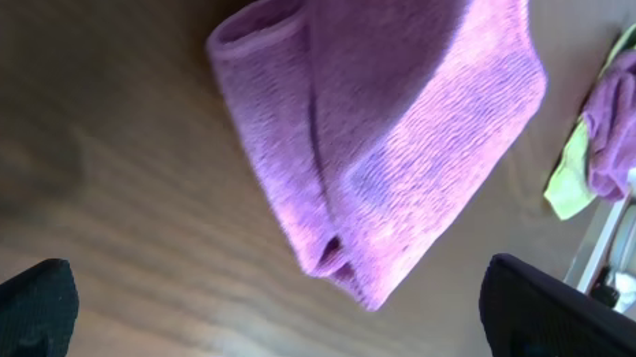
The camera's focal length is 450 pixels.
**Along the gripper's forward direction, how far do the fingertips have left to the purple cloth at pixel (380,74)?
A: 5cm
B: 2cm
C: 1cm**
A

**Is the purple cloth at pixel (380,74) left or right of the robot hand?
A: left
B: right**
B

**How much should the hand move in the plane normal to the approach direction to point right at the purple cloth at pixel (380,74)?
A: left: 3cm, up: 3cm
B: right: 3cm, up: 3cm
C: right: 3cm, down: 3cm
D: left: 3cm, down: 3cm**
B

